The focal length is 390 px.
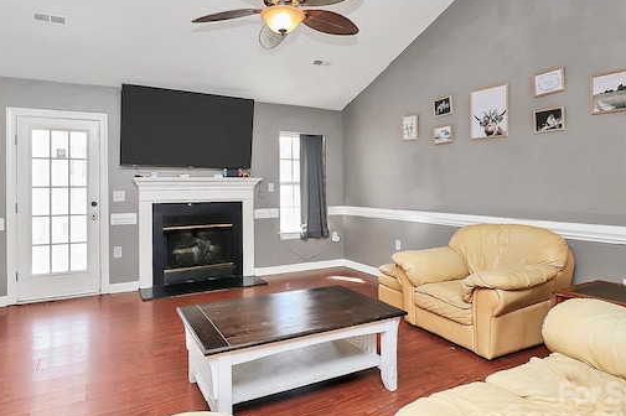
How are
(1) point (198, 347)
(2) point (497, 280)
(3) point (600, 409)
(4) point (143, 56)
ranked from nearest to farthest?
(3) point (600, 409)
(1) point (198, 347)
(2) point (497, 280)
(4) point (143, 56)

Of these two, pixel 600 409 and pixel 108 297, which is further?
pixel 108 297

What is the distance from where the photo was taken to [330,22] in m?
2.56

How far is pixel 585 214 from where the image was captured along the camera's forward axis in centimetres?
326

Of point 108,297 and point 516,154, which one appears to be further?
point 108,297

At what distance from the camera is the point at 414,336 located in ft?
11.0

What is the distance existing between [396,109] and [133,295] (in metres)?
3.96

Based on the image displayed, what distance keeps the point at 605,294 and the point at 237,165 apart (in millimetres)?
4038

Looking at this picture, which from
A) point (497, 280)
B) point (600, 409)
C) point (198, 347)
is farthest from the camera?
point (497, 280)

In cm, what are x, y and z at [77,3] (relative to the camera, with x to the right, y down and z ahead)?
(-203, -177, 313)

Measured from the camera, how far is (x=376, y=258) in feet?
17.9

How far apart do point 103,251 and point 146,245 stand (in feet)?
1.60

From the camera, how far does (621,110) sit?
2.99 m

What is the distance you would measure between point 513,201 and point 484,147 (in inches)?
24.1

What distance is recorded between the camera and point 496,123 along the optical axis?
12.6 ft

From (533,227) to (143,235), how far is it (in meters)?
4.16

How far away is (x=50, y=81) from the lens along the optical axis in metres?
4.15

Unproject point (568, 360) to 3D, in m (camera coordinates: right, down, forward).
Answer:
(1.13, 0.68, 1.83)

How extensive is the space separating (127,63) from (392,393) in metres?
4.05

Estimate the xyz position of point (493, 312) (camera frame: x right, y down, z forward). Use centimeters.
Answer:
(124, 72, 278)

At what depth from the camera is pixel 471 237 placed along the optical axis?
12.2ft

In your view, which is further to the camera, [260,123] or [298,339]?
[260,123]

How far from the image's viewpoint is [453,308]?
10.1 feet
